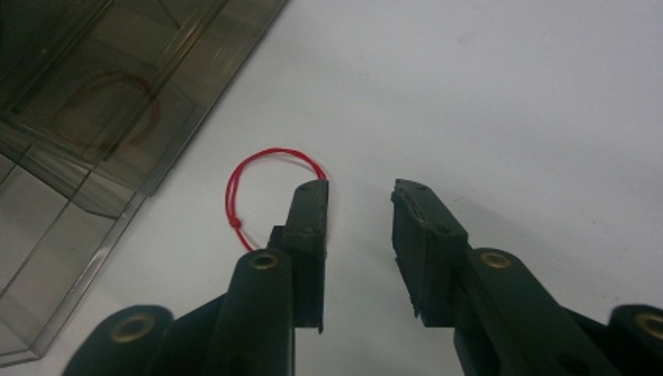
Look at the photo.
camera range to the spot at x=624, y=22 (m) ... 0.152
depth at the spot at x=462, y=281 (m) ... 0.072
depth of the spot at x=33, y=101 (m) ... 0.101
